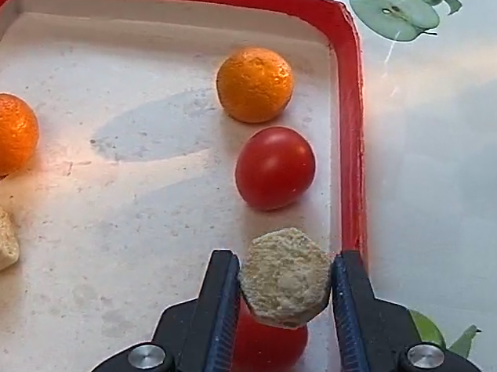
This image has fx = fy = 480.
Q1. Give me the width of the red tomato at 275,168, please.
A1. A grasp on the red tomato at 275,168 requires a jaw opening of about 0.034 m.

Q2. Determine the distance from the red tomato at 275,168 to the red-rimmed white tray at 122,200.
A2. The 3D distance between the red tomato at 275,168 and the red-rimmed white tray at 122,200 comes to 0.067 m.

